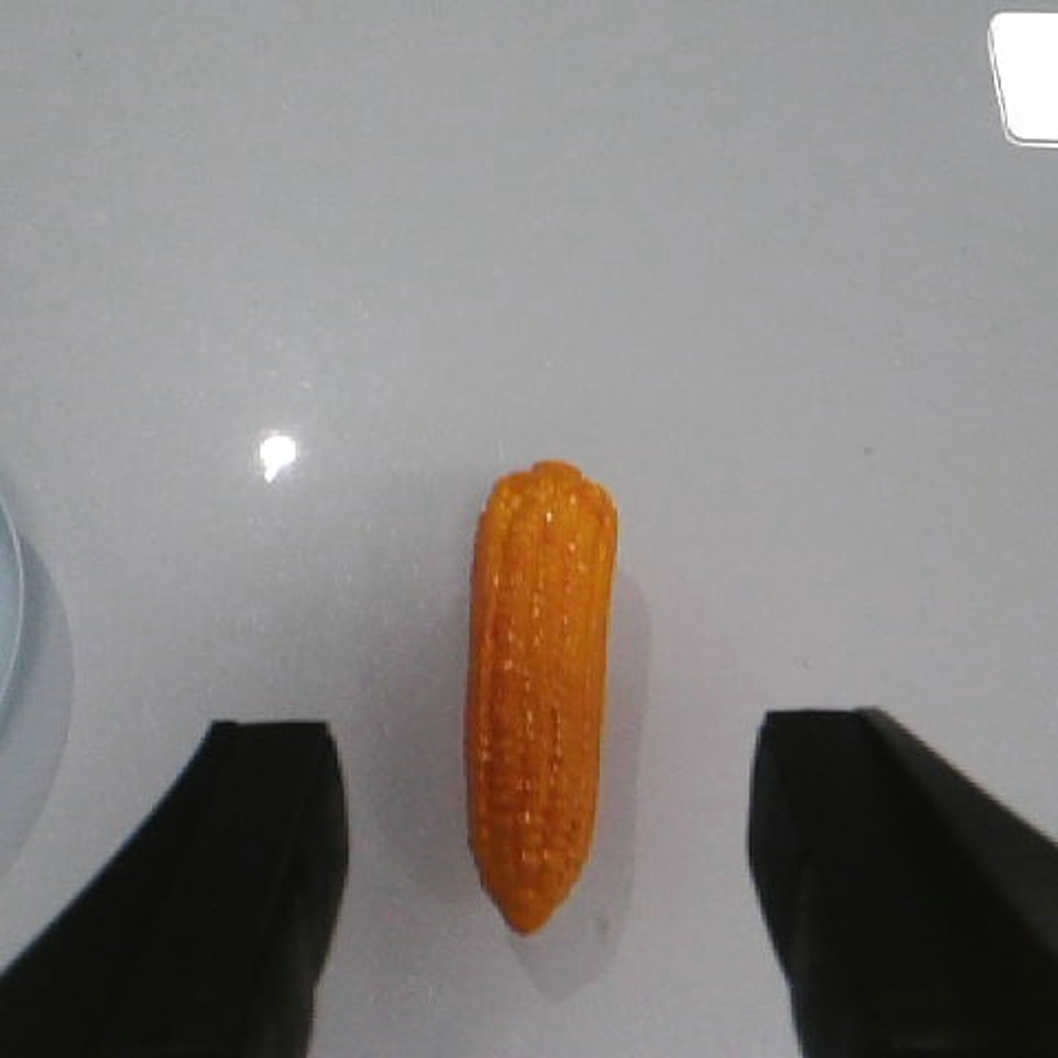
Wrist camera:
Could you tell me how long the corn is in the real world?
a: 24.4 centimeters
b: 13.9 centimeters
b
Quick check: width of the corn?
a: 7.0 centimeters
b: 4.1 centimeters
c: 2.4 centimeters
b
